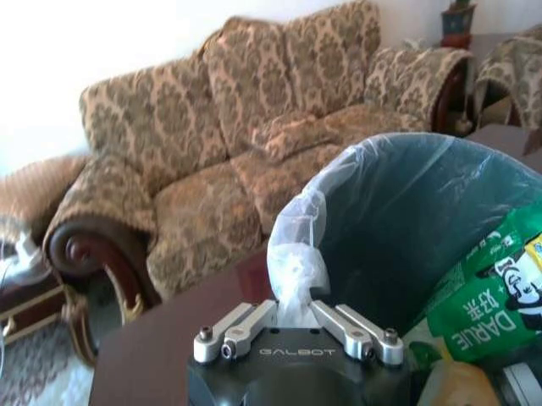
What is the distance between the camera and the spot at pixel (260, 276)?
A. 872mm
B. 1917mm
A.
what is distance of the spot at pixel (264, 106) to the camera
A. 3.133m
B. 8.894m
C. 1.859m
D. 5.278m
C.
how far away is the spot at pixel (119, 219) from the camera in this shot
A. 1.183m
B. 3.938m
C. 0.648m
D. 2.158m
A.
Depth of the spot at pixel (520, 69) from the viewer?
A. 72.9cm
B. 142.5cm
B.
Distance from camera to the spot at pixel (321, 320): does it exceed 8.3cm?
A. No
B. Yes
B.
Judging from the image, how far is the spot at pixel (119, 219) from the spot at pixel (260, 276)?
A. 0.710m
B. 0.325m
A.
